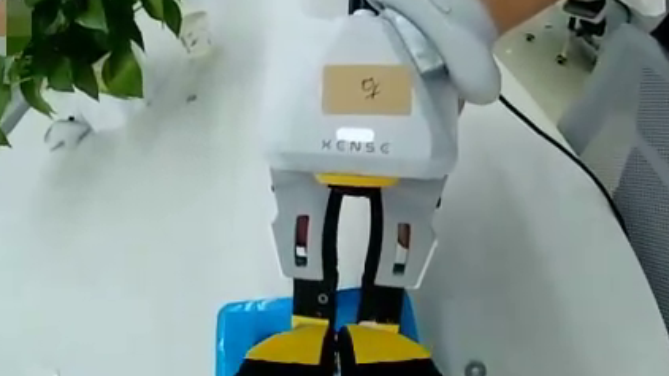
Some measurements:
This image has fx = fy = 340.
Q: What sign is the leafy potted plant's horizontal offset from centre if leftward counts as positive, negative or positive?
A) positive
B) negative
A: A
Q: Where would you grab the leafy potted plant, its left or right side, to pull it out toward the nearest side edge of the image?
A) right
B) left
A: B
